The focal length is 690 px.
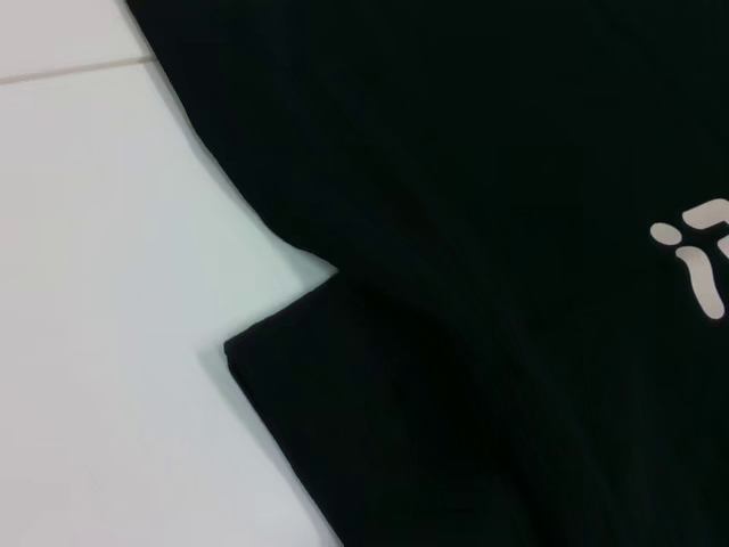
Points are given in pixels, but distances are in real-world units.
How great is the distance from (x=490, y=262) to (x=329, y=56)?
0.126m

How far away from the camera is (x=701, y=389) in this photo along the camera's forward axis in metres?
0.272

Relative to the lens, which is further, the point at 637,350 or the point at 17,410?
the point at 637,350

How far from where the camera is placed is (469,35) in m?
0.358

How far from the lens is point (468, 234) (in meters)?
0.285

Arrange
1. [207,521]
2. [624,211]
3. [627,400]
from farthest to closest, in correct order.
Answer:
[624,211], [627,400], [207,521]

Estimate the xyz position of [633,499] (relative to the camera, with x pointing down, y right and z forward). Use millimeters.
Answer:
(75, 94, 238)

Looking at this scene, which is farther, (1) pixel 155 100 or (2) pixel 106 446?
(1) pixel 155 100

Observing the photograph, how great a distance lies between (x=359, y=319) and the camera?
25.8 centimetres

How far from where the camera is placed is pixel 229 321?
0.247m

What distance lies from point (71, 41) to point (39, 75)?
2.4cm

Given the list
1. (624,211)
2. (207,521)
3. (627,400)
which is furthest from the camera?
(624,211)

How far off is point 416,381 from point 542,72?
0.629 feet

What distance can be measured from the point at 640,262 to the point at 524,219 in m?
0.053

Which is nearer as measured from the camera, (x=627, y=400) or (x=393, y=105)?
(x=627, y=400)

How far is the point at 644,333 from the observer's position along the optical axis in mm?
280

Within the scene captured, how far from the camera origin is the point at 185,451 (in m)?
0.220

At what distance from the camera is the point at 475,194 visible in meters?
0.302

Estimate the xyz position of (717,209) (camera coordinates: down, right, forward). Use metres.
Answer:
(-0.033, 0.169, 0.329)

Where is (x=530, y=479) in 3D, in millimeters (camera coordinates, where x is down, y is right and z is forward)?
(66, 57, 230)

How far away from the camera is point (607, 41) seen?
0.380m

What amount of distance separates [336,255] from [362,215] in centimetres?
2.1

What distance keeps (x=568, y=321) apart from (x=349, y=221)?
0.311 feet
